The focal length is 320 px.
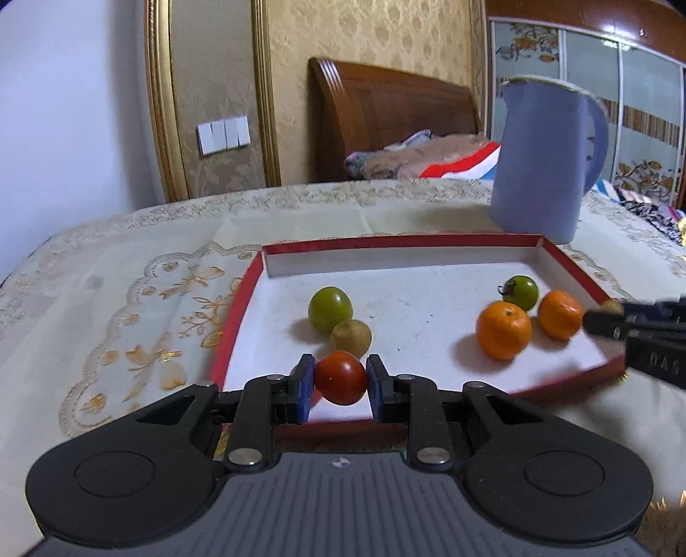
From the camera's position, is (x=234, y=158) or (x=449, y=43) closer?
(x=234, y=158)

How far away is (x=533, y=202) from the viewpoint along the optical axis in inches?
14.60

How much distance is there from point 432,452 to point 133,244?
0.498m

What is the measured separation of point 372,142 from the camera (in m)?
1.234

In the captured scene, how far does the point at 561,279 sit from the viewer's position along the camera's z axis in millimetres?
283

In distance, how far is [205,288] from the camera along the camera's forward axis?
30.1 centimetres

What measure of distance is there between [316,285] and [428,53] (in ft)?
6.670

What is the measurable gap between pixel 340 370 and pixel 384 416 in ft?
0.124

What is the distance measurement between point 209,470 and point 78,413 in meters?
0.219

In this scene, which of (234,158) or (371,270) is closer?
(371,270)

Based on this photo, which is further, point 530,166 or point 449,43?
point 449,43

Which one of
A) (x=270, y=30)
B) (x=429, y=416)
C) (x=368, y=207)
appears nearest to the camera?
(x=429, y=416)

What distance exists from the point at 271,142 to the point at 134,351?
90.3 cm

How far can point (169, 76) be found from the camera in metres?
0.613

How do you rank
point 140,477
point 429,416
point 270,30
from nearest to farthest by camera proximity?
point 140,477
point 429,416
point 270,30

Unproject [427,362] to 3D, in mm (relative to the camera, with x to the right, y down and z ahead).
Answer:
(62, 55, 219)

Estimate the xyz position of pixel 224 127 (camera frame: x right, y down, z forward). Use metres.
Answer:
(-0.336, -0.461, 0.811)

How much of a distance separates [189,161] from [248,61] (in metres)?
0.369

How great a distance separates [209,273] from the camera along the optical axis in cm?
32.5

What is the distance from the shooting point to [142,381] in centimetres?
20.5

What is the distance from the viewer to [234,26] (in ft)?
2.260

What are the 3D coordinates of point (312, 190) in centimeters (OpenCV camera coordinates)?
(-4.9, -17.0, 56.2)

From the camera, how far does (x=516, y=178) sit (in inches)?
14.90
